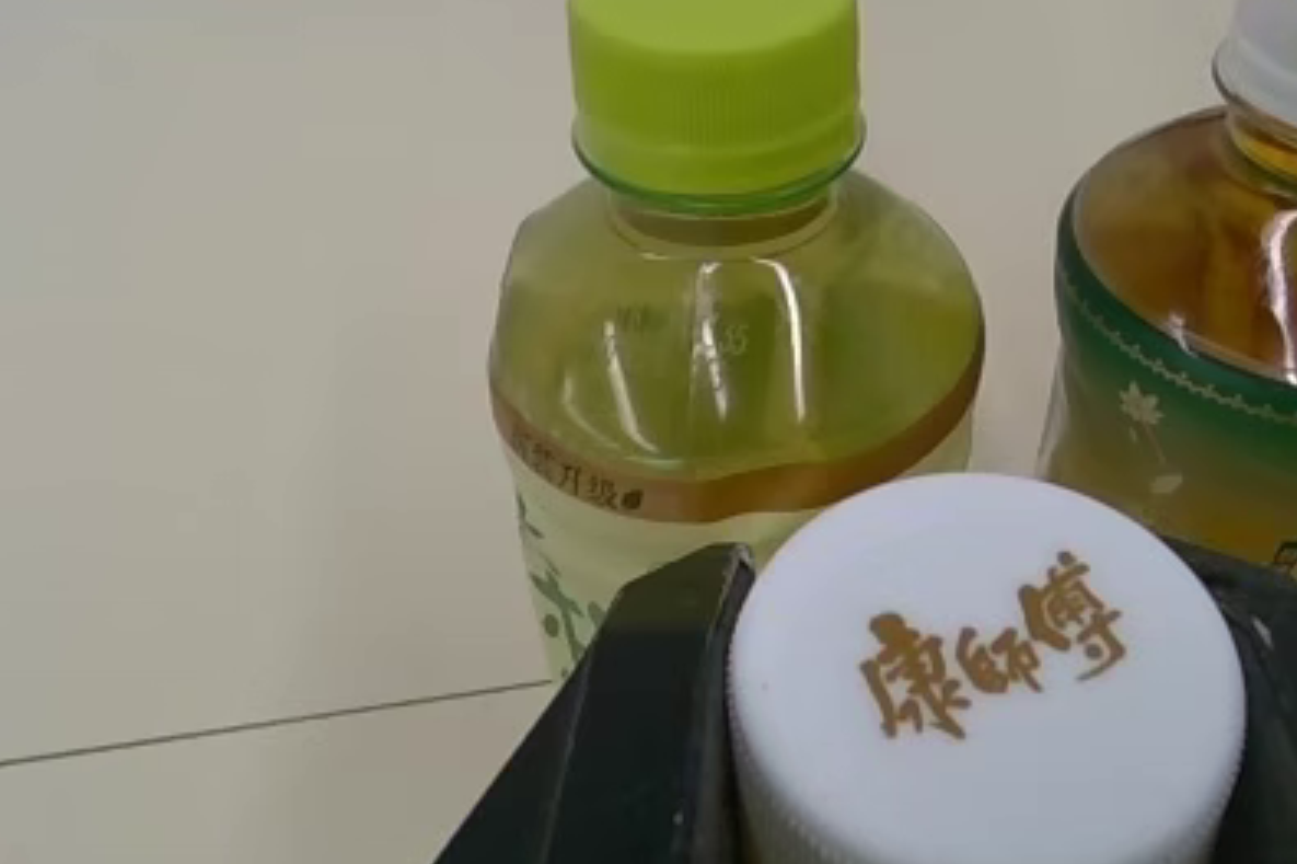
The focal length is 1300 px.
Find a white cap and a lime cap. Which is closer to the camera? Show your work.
White cap: pixel (976, 852), depth ≈ 6.8 cm
Lime cap: pixel (714, 31), depth ≈ 12.4 cm
Compare the depths: 6.8 < 12.4
Closer to the camera: white cap
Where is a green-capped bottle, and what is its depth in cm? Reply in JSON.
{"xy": [737, 340], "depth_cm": 13.9}
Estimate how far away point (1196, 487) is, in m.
0.16
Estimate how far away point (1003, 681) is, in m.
0.07
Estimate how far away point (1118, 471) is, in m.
0.17
